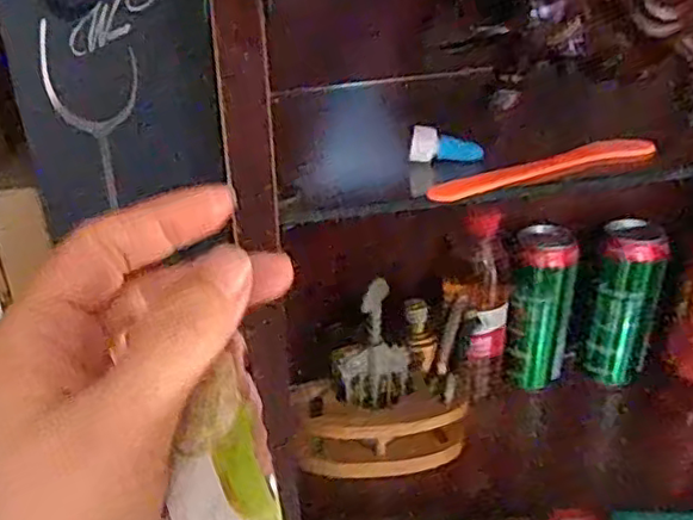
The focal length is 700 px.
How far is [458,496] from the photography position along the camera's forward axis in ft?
2.59

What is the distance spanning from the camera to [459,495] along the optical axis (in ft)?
2.59

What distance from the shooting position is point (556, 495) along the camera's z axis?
79.8 cm

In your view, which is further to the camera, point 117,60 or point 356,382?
point 356,382

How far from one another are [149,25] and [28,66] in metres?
0.07

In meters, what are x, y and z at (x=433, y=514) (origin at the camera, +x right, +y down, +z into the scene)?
(0.097, 0.288, 0.786)

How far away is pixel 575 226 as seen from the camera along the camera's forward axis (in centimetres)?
69.3

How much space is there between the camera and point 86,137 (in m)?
0.41

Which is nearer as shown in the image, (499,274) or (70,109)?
(70,109)

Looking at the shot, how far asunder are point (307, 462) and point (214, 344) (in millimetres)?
489

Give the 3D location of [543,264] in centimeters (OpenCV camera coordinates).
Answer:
(18.0, 0.7, 69.7)

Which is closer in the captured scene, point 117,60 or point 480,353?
point 117,60

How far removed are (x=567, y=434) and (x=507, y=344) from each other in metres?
0.16

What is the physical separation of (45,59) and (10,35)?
0.070 feet

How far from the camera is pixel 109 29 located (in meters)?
0.39

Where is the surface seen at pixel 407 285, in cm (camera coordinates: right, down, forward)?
(5.6, 2.7, 69.0)

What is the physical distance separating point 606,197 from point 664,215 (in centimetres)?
5.1

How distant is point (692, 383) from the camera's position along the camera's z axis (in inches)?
30.24

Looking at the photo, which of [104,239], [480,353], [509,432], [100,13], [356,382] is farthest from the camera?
[509,432]

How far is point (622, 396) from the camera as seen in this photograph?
0.78 metres

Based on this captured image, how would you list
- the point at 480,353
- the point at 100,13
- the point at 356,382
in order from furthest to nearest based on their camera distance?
the point at 480,353, the point at 356,382, the point at 100,13

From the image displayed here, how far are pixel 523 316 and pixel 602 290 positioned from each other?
7.7 centimetres

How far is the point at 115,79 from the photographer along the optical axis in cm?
40.1
